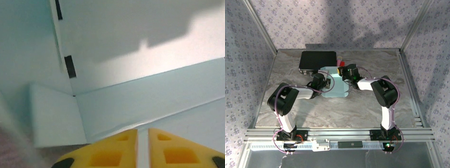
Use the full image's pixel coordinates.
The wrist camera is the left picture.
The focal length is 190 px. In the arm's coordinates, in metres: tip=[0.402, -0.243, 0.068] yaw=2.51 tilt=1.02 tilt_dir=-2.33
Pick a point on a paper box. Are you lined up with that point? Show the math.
Paper box: pixel (141, 25)
Where the gripper would land if it went straight down: (128, 153)
Error right in the image ≈ -0.001 m
Error up in the image ≈ 0.074 m
Image right, in the arm's axes = (cos(yaw), sin(yaw)) = (cos(2.51), sin(2.51)) = (-0.807, 0.590)
Image up, in the arm's axes = (-sin(yaw), cos(yaw)) = (-0.590, -0.807)
Move = error right × image right + error up × image up = -0.001 × (-0.807, 0.590) + 0.074 × (-0.590, -0.807) = (-0.043, -0.060) m
Target = tip + move = (0.402, -0.243) + (-0.043, -0.060) = (0.359, -0.303) m
Length of the move = √((-0.043)² + (-0.060)²) = 0.074 m
Lined up (within 0.02 m)? 0.074 ≥ 0.02, so no
